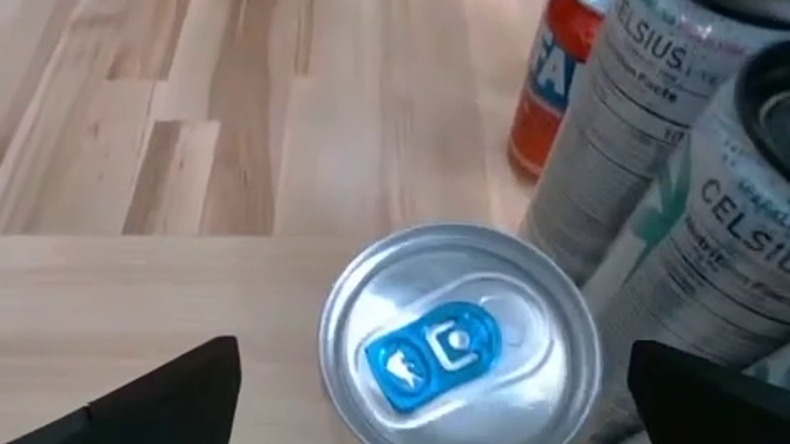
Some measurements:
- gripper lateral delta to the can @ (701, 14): Right: 6.2 cm.
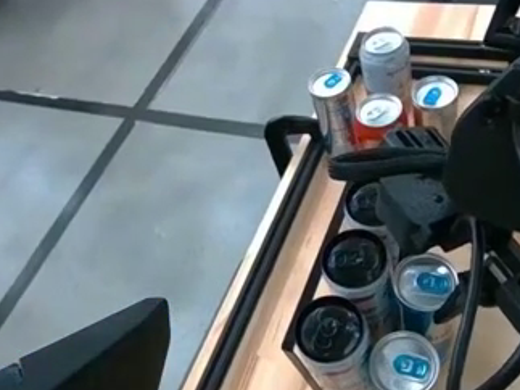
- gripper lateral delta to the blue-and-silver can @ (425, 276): Right: 8.2 cm.
